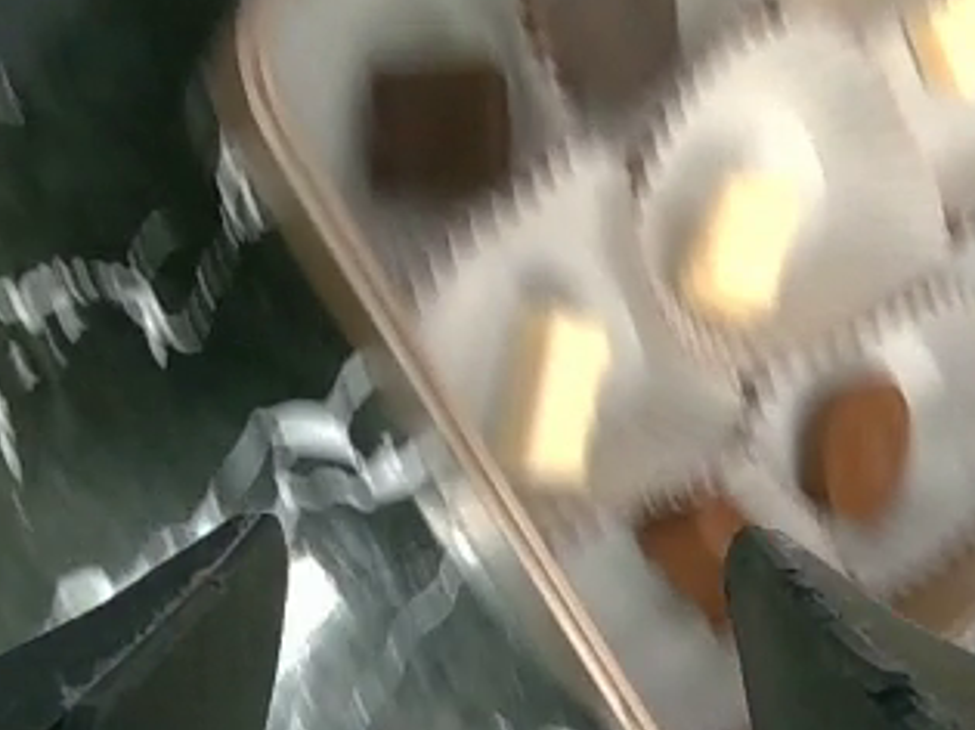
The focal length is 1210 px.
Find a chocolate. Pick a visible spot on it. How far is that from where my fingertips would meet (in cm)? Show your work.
Where the fingertips would meet: pixel (509, 564), depth ≈ 14.9 cm
Chocolate: pixel (441, 119), depth ≈ 23.2 cm
Forward = object depth − fingertip depth = 23.2 − 14.9 = 8.3 cm
Right of the fingertips ≈ -1.4 cm
Down from the fingertips ≈ -7.5 cm
Total distance = √(forward² + right² + down²) = √(8.3² + (-1.4)² + (-7.5)²) = 11.3 cm
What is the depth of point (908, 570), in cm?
28.1
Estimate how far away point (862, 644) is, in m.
0.105
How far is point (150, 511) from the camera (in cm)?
25.1
